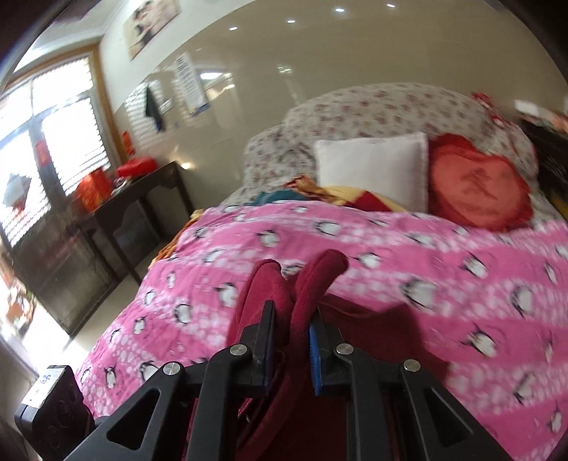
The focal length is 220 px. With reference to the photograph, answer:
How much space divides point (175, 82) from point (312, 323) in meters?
1.82

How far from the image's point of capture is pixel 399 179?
0.58 metres

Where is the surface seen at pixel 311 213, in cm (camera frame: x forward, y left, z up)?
(48.4, -5.7, 8.6)

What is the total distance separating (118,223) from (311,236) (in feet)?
4.89

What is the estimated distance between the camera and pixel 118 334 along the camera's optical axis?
358mm

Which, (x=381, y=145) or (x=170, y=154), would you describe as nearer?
(x=381, y=145)

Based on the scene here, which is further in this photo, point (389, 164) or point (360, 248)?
point (389, 164)

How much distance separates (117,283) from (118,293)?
0.537 ft

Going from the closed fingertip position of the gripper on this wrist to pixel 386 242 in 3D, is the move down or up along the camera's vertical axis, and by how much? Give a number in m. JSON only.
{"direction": "up", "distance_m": 0.053}

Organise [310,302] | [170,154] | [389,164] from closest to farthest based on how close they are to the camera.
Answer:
[310,302], [389,164], [170,154]

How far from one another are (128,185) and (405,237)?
1.82 metres

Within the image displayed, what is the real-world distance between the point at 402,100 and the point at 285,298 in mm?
832

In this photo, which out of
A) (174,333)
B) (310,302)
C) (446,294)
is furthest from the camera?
(174,333)

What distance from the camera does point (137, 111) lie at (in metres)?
1.39

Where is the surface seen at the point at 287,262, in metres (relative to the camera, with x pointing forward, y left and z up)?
(0.371, -0.002, -0.018)

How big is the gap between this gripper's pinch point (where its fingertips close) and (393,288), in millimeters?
205

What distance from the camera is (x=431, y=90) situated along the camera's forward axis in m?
0.50

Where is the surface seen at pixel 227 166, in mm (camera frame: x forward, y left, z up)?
(1382, 401, 584)

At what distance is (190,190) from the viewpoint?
170.3cm

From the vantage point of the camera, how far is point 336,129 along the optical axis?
722 mm

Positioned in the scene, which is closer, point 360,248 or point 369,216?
point 360,248

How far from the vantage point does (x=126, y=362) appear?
0.985 feet

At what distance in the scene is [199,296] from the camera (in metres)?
0.36

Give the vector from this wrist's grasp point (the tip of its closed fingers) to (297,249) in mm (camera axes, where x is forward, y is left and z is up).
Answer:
(267, -20, 41)

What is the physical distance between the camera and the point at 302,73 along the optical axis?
814 mm

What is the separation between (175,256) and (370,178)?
63.9cm

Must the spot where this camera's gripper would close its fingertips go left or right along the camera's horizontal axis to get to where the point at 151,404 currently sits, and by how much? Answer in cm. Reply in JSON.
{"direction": "left", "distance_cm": 4.7}
